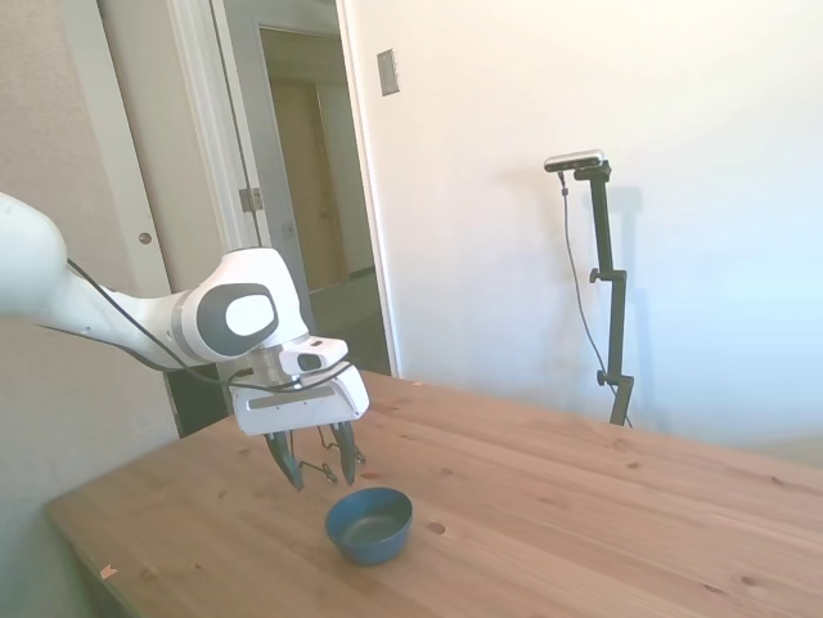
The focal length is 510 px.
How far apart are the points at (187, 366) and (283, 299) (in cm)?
14.4
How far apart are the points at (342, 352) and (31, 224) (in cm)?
36.6
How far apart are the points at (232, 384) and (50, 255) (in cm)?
33.9
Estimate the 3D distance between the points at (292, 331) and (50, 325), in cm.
26.2
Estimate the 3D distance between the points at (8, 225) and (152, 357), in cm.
25.0
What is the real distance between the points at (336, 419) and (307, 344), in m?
0.107
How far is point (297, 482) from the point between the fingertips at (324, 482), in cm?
4.1
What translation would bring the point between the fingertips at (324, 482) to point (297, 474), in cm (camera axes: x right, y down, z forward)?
-4.1, -0.8, 0.9
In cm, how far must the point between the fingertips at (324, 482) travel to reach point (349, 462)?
5.7
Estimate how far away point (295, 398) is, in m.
0.698
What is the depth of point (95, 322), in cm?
57.2
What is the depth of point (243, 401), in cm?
72.1
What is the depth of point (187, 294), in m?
0.602
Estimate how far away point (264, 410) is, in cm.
71.4
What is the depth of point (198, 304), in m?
0.572
